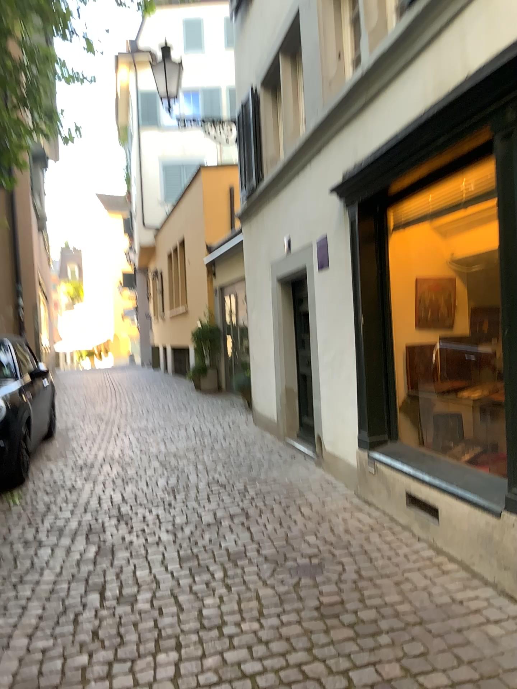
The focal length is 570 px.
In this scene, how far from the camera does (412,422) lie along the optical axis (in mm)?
4293

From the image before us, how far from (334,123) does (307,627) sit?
351cm

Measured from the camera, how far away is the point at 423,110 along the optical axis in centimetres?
311

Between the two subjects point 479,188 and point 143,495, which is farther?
point 143,495

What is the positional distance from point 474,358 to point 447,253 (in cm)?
83

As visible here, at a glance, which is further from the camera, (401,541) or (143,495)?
(143,495)

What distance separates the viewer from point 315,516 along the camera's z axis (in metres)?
3.81

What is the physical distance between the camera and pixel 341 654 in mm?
2229

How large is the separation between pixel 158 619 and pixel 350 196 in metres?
2.99

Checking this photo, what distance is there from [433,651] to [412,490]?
138 centimetres

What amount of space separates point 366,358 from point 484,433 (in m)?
1.08

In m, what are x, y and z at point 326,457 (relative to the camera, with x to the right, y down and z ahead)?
(0.59, 1.04, 4.95)

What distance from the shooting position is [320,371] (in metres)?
4.94

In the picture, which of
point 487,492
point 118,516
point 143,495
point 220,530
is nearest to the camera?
point 487,492

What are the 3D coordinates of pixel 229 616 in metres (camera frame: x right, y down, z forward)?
(-0.13, 1.25, 2.57)

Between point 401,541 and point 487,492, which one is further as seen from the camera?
point 401,541

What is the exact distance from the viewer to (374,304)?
4211 millimetres

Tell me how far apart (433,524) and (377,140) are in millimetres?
2433

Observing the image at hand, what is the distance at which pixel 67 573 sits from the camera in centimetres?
318

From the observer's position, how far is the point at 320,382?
4945 mm

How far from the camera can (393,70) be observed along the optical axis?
3.53 meters

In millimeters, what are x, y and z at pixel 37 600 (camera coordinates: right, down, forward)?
(-1105, 1325, 2885)

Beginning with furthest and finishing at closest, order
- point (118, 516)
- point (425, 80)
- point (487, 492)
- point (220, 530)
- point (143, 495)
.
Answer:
point (143, 495), point (118, 516), point (220, 530), point (425, 80), point (487, 492)
